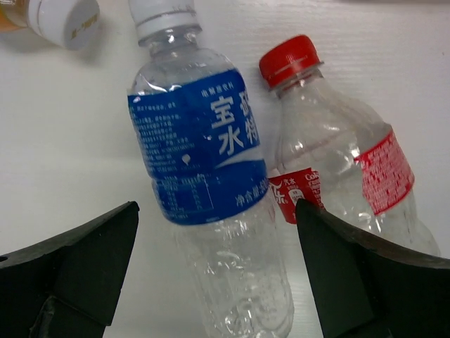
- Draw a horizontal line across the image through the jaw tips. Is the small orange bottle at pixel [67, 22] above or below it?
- Above.
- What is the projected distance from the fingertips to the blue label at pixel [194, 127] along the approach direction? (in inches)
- 0.5 in.
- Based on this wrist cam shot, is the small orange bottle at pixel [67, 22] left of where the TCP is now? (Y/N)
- Y.
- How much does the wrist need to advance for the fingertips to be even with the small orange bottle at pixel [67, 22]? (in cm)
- 5.5 cm.
